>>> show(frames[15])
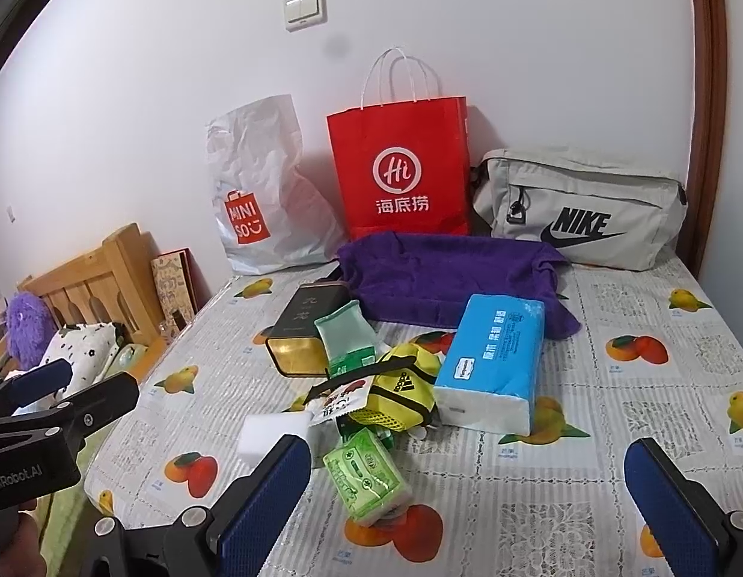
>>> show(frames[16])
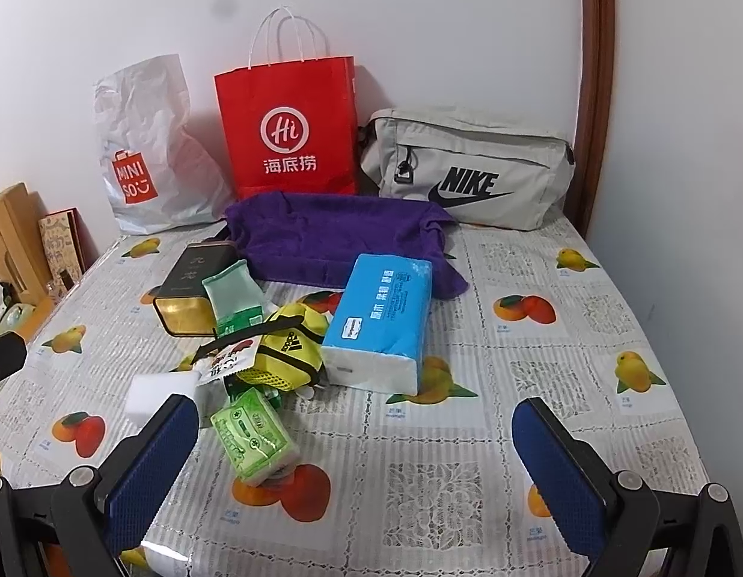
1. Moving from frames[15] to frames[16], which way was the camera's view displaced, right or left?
right
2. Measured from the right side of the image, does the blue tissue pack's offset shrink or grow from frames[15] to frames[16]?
grow
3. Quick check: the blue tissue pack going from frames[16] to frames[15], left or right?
right
